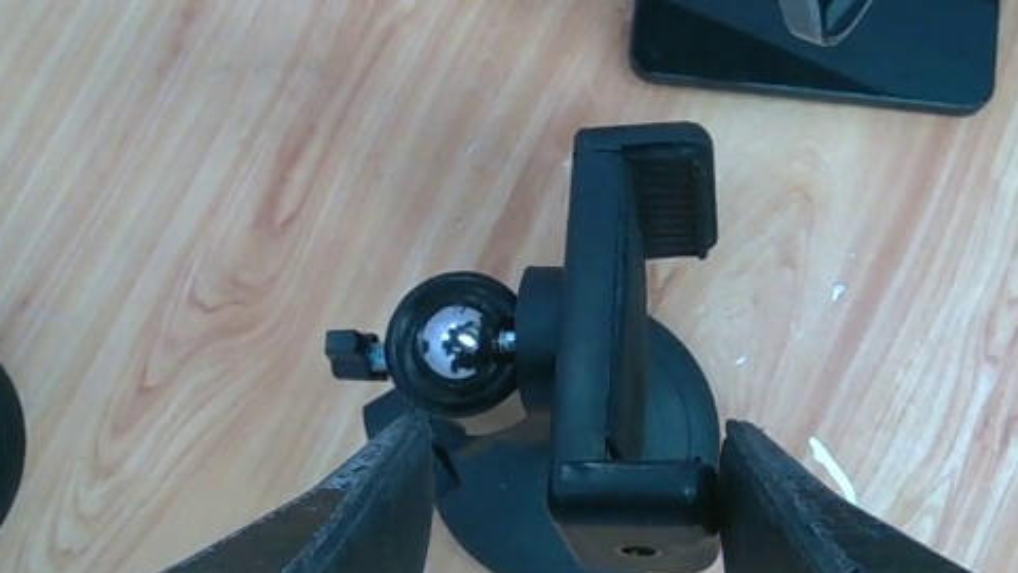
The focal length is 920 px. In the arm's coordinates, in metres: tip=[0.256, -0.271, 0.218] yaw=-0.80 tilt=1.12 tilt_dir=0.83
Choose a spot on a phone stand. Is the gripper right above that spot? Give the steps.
Phone stand: at (913, 62)
Where the gripper would land: (574, 437)
Gap right in the picture ≈ 0.111 m
Gap up in the picture ≈ 0.172 m
Picture right, in the arm's axes = (cos(yaw), sin(yaw)) = (cos(-0.80), sin(-0.80)) = (0.697, -0.717)
Picture up, in the arm's axes = (-sin(yaw), cos(yaw)) = (0.717, 0.697)
Move = gap right * picture right + gap up * picture up = 0.111 * (0.697, -0.717) + 0.172 * (0.717, 0.697) = (0.201, 0.040) m
New position = tip + move = (0.256, -0.271) + (0.201, 0.040) = (0.457, -0.231) m
Length of the move = sqrt(0.201^2 + 0.040^2) = 0.205 m
Lined up (within 0.02 m)? 0.205 >= 0.02, so no
